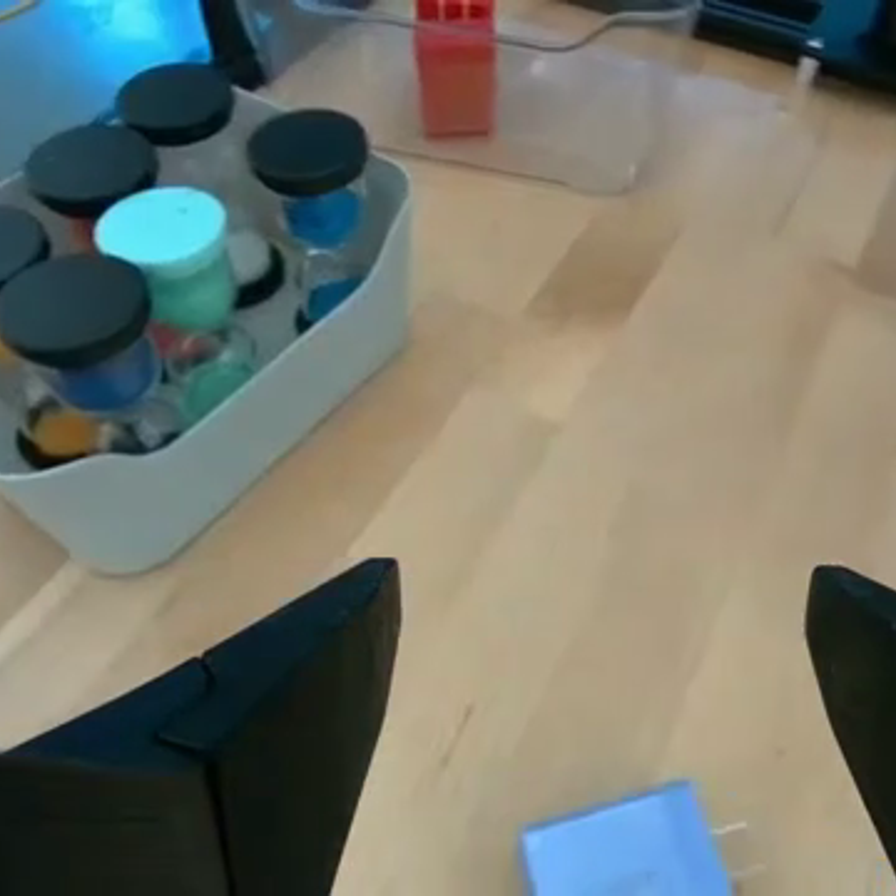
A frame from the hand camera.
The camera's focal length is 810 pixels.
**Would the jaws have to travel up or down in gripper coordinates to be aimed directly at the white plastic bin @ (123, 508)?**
Down.

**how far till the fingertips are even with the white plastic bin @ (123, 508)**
Roughly 15.4 centimetres.

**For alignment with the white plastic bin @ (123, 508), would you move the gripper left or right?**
Left.

